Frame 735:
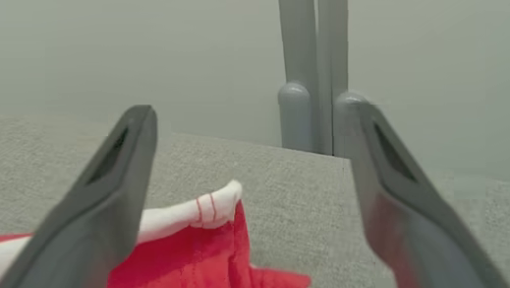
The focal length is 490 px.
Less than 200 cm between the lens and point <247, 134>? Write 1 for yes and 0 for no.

1

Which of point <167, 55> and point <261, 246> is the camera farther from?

Point <167, 55> is deeper.

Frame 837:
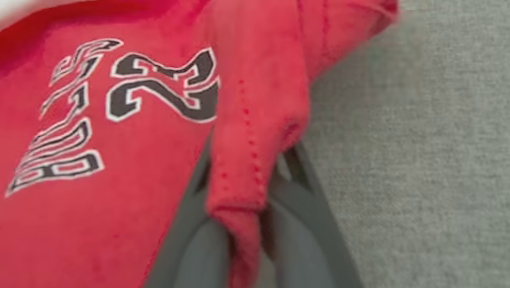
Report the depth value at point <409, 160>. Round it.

Depth: 14 cm.

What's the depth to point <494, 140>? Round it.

I'd say 14 cm.

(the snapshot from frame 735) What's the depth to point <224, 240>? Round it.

Around 18 cm.

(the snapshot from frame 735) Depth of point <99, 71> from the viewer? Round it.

Estimated at 67 cm.

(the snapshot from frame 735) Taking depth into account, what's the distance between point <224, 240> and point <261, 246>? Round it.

Just about 4 cm.

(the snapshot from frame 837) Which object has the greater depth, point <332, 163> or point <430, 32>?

That's point <430, 32>.

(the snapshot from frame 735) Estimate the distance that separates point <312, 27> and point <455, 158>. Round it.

The distance is about 21 cm.

